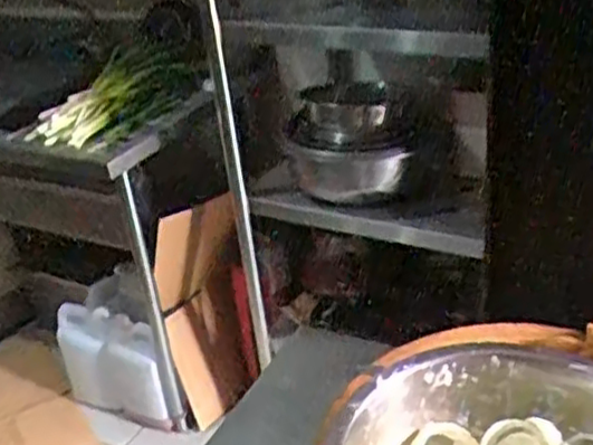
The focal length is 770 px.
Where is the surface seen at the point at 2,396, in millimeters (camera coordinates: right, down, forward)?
(-849, 502, 2221)

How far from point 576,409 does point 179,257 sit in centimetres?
126.0

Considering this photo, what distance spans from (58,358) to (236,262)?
775 mm

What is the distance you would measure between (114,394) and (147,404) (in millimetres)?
186

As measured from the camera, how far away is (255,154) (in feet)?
5.191

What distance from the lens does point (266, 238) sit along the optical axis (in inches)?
67.35

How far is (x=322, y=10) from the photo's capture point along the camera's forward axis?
140.4 centimetres

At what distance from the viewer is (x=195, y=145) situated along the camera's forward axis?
1.640 meters

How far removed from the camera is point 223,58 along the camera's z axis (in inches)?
60.31

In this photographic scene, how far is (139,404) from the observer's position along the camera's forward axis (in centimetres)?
205.8

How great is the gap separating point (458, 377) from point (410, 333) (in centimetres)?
114.4

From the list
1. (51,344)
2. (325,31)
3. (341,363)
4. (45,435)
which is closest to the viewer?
(341,363)

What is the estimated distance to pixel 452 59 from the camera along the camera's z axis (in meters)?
1.153

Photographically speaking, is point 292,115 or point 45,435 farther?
point 45,435

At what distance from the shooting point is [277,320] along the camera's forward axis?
186.8 cm

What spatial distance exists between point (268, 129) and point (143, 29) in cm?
36.7

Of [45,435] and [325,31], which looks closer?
[325,31]

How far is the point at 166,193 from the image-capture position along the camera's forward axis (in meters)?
1.707

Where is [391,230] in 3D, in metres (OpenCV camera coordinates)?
(0.189, 0.017, 1.538)

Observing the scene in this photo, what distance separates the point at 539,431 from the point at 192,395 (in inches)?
58.36

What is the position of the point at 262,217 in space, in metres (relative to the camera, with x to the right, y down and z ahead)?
(-0.072, -0.011, 1.663)

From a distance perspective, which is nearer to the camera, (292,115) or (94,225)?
(292,115)

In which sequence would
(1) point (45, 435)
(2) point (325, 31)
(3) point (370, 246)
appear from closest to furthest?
(2) point (325, 31), (3) point (370, 246), (1) point (45, 435)
